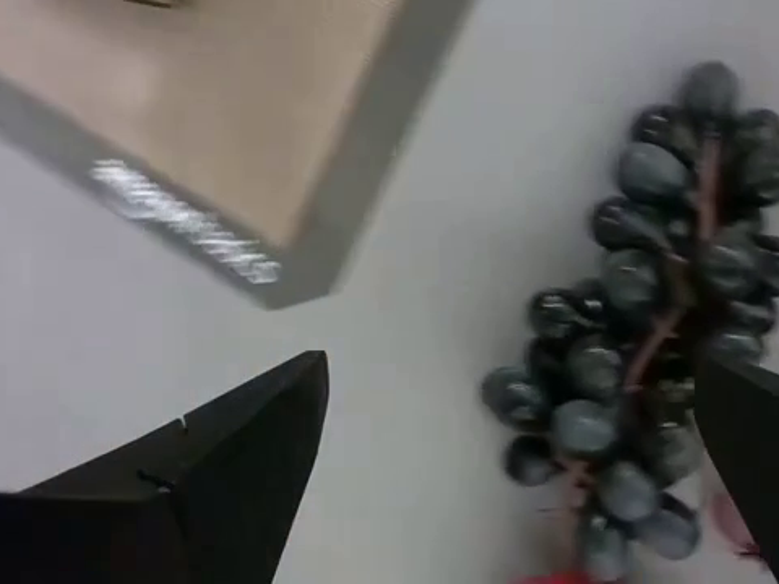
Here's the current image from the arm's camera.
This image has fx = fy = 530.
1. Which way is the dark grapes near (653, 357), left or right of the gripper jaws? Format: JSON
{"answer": "right"}
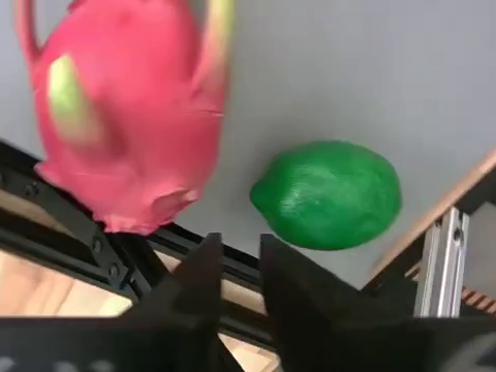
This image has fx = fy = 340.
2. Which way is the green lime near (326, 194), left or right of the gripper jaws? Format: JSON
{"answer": "right"}
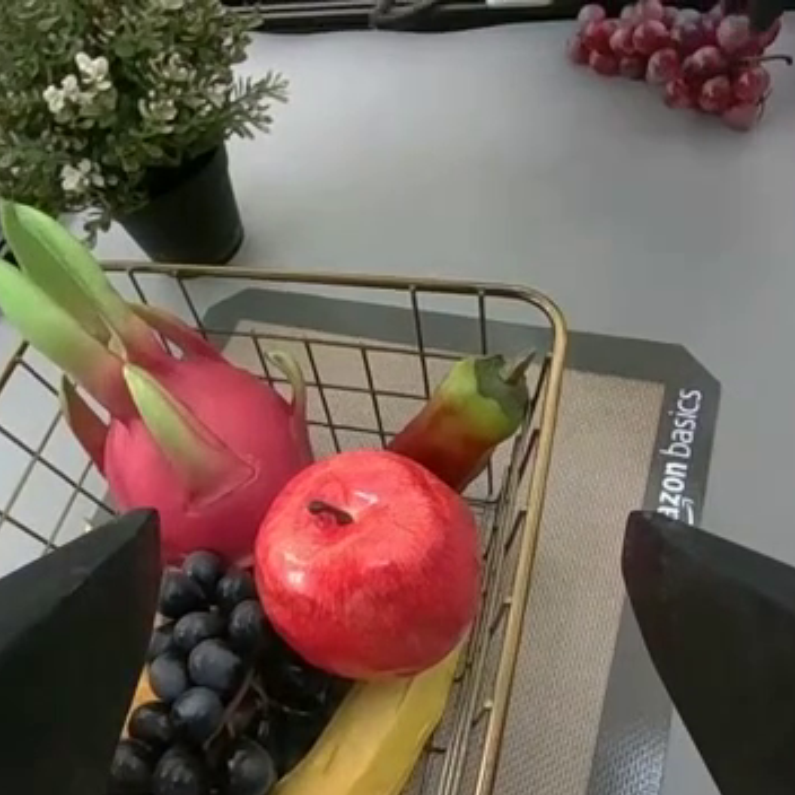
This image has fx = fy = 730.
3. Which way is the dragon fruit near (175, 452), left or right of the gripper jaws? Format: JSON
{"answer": "left"}
